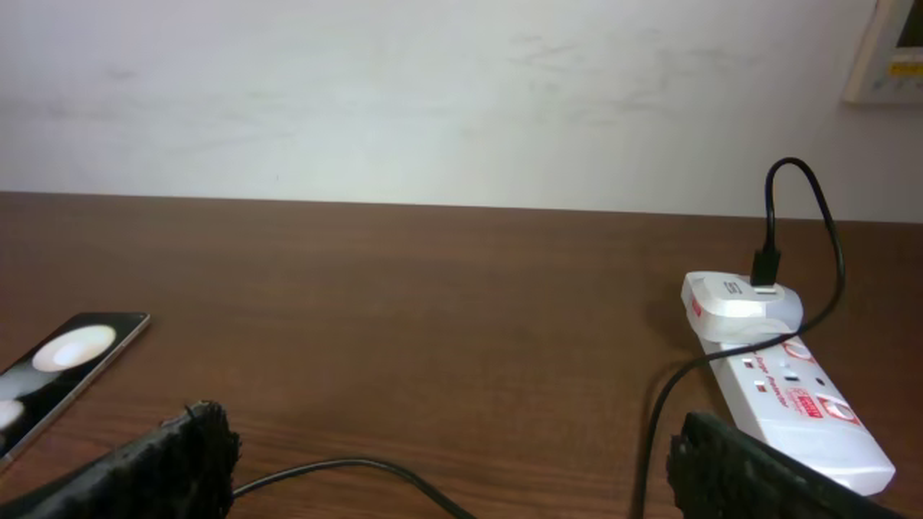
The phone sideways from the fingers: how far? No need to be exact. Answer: 31 cm to the left or so.
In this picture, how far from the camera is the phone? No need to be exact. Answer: I'd say 36 cm.
